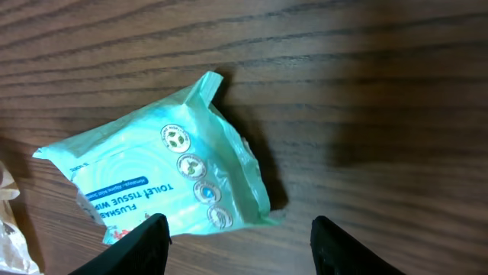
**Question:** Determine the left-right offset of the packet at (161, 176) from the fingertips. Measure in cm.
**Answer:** left: 3.8

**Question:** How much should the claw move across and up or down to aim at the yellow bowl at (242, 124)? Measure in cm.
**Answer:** not in frame

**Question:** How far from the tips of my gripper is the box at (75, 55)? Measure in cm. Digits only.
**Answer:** not in view

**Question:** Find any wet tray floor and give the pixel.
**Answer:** not in this picture

